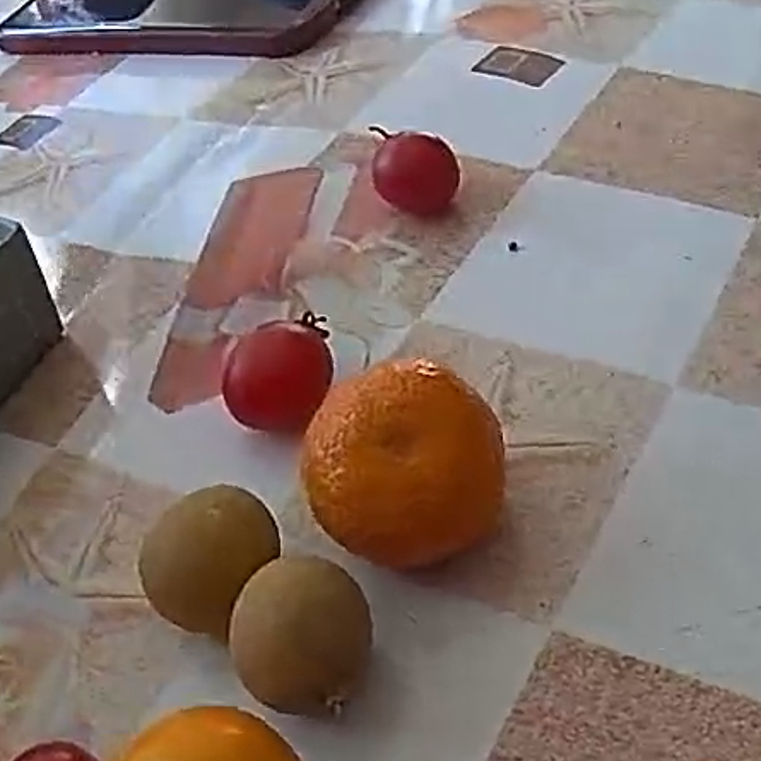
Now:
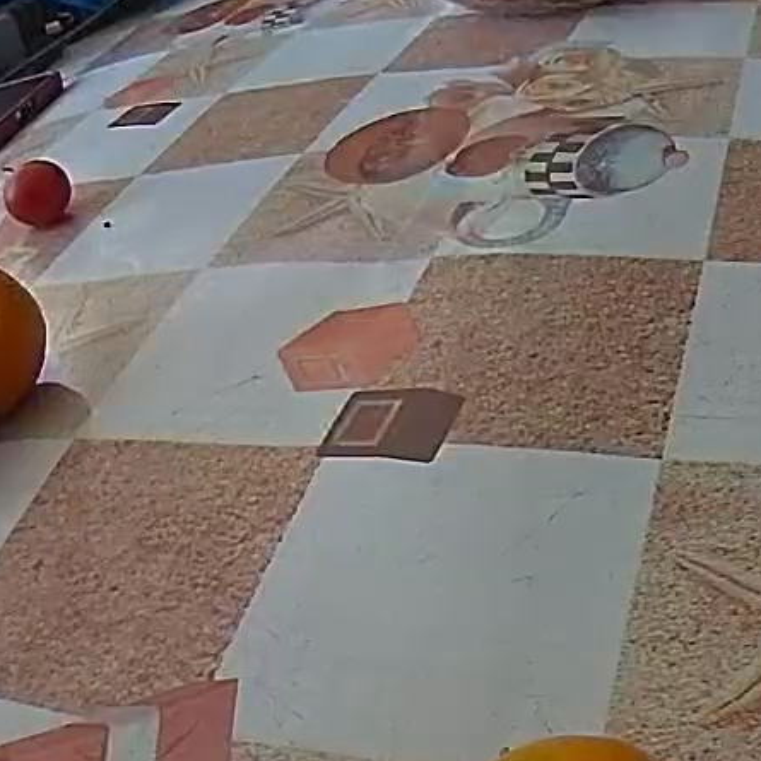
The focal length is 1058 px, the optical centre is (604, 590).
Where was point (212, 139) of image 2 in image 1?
[625, 144]
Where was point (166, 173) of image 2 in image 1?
[574, 182]
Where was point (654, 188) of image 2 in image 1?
out of view
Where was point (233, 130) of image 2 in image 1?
[650, 139]
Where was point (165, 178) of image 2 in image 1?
[575, 190]
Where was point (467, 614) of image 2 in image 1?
out of view
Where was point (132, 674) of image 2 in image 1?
out of view
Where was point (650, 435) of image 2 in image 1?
out of view
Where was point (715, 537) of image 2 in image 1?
out of view
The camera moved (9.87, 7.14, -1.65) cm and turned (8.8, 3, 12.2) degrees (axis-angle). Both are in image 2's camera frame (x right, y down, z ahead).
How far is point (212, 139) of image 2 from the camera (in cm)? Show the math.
Same point in image 1: (625, 144)
Lens distortion: too large to triangulate
Depth: about 31.0 cm
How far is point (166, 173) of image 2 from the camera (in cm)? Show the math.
Same point in image 1: (574, 182)
Lens distortion: too large to triangulate
Depth: about 29.4 cm
